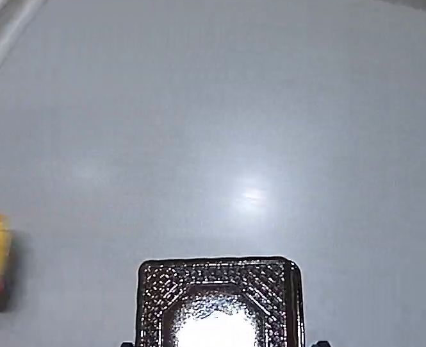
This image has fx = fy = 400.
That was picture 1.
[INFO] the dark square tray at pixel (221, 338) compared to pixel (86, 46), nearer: The dark square tray at pixel (221, 338).
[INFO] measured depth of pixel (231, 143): 157 millimeters.
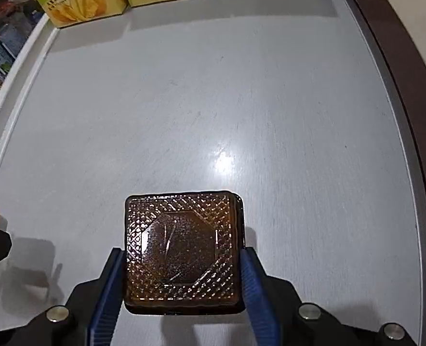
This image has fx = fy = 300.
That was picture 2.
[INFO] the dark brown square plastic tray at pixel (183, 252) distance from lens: 109 millimeters.
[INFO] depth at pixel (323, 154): 189 millimeters.
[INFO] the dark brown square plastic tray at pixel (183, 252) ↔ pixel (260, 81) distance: 160 millimeters.
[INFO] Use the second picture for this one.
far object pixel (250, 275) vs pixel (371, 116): Pixel (371, 116).
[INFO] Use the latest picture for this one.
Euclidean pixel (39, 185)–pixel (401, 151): 278 millimeters.
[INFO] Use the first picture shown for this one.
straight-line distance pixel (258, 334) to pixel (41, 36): 209 millimeters.
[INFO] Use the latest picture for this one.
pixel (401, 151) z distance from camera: 180 millimeters.
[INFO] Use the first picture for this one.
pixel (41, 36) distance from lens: 216 millimeters.
